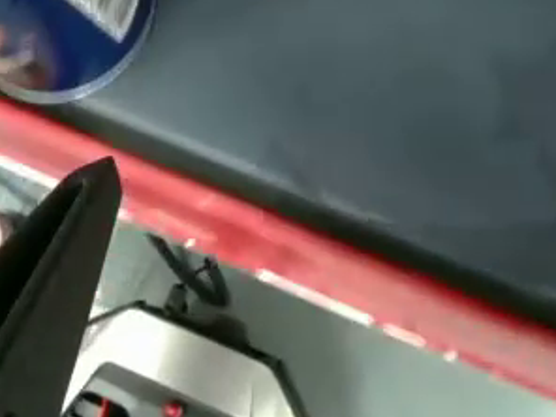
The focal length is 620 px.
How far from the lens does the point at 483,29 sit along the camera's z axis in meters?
0.188

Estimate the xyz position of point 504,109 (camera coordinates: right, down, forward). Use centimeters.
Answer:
(6.9, -3.0, 18.3)

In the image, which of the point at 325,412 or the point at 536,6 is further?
the point at 325,412

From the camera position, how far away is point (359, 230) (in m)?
0.186

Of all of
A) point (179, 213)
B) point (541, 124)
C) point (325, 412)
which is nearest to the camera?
point (541, 124)

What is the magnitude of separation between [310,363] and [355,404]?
111 millimetres

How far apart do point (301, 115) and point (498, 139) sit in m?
0.060

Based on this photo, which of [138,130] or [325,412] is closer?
[138,130]

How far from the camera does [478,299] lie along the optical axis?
183mm

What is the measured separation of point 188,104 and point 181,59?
0.015 meters

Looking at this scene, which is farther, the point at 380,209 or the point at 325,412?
the point at 325,412

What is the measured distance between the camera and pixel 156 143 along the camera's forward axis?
0.199m

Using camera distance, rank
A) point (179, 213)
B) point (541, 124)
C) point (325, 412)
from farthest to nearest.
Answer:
point (325, 412)
point (179, 213)
point (541, 124)

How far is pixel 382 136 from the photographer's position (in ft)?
0.616

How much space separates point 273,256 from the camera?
0.212 meters

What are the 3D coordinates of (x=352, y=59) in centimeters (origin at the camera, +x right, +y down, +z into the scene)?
(2.4, -4.6, 19.2)

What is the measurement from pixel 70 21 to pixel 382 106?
0.303 ft

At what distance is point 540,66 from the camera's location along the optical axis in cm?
18.4

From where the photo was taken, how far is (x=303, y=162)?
0.623 ft

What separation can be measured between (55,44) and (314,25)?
77mm

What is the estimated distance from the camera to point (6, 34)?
16.3cm

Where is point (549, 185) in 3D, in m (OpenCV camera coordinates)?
(0.080, -0.007, 0.178)
